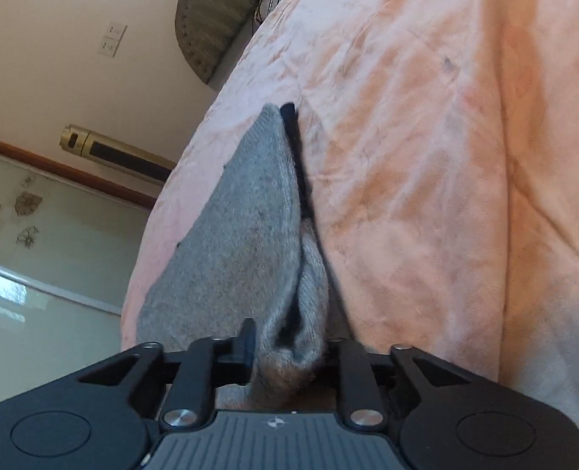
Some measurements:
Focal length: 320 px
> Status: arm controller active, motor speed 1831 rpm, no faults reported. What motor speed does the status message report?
The status message reports a motor speed of 1831 rpm.
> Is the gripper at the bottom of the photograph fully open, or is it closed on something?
Closed on grey material
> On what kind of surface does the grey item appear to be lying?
It appears to be lying on a wrinkled, pale pink cloth covering, such as that of a bed.
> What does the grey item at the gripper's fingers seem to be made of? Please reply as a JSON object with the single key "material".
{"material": "fabric"}
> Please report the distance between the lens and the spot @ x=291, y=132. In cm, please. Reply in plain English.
The depth is 22.4 centimetres.
